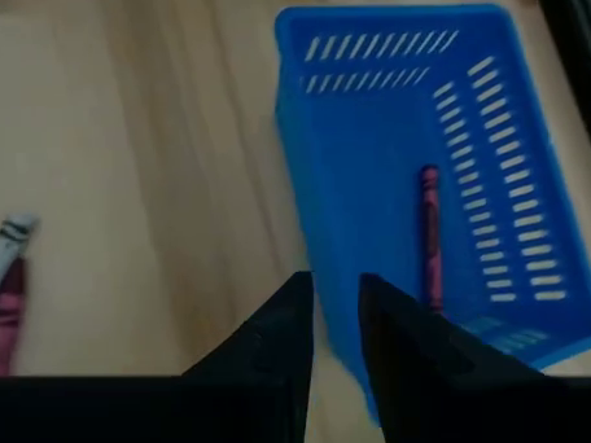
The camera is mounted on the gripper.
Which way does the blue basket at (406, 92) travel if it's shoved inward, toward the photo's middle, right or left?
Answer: Left.
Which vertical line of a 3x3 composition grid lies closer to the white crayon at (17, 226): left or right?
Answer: Left.
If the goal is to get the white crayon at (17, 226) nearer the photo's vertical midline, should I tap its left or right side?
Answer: Left.
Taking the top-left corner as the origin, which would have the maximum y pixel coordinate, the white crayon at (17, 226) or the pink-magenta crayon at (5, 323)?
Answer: The pink-magenta crayon.
